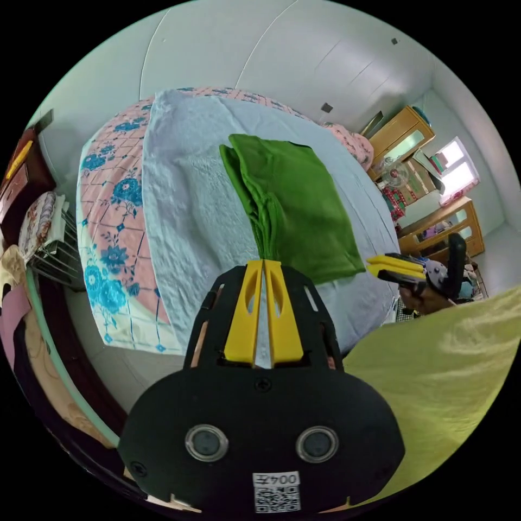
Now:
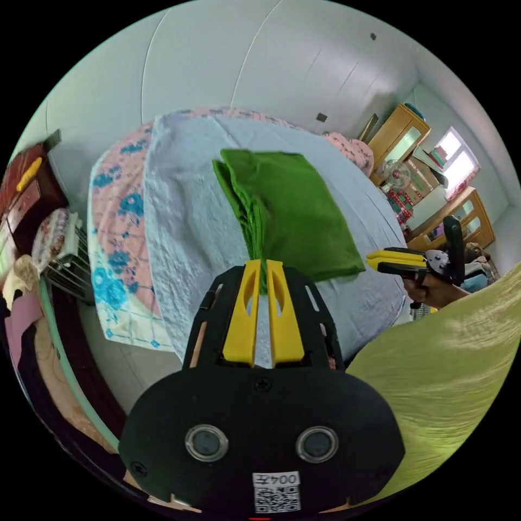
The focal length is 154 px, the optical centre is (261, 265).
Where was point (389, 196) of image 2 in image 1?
[383, 193]
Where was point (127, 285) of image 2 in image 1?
[126, 287]
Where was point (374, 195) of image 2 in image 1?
[373, 195]
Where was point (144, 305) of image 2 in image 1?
[147, 309]
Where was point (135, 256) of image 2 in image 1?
[134, 253]
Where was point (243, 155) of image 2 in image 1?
[253, 143]
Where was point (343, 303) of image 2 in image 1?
[343, 303]
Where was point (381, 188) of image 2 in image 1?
[377, 185]
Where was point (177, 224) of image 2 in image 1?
[182, 218]
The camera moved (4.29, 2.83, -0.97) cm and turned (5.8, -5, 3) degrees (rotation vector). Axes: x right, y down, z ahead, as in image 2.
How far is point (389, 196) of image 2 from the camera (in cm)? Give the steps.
In image 1: (383, 193)
Lens distortion: too large to triangulate
Depth by eye ≈ 200.1 cm
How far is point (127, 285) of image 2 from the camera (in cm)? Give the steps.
In image 1: (126, 287)
Lens distortion: too large to triangulate
Depth by eye ≈ 20.2 cm
